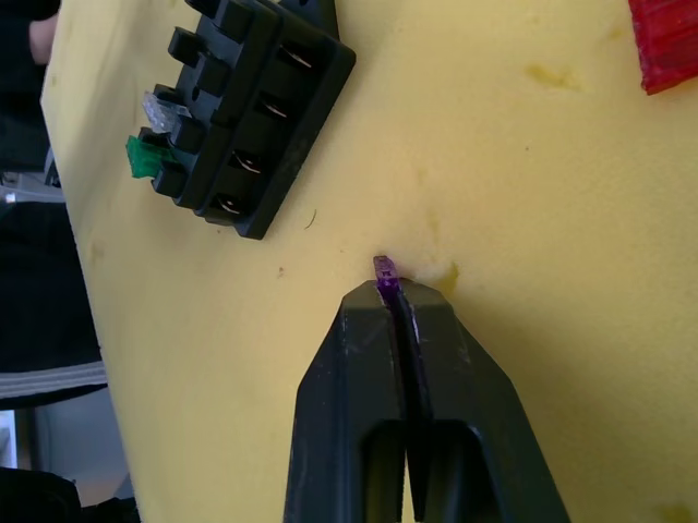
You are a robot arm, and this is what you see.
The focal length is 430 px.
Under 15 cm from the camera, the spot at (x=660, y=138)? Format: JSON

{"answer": true}

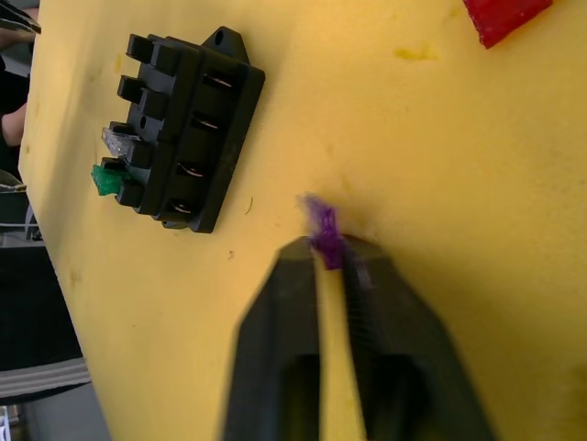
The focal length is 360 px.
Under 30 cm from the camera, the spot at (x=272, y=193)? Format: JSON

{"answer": true}

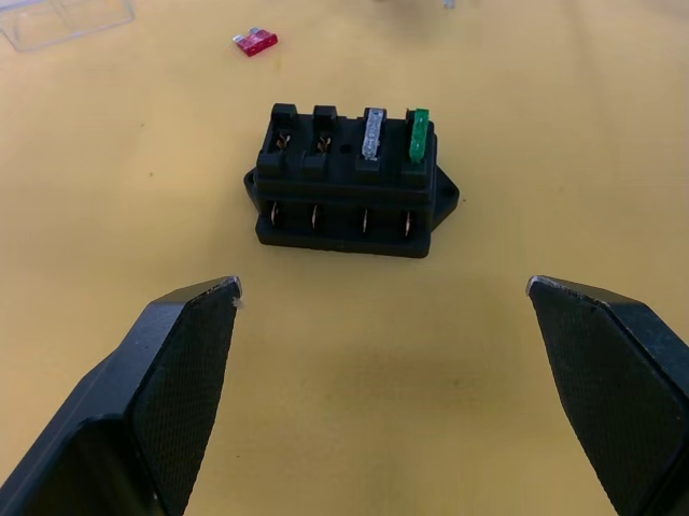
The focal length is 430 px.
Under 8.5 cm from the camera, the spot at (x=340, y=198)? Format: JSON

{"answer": false}

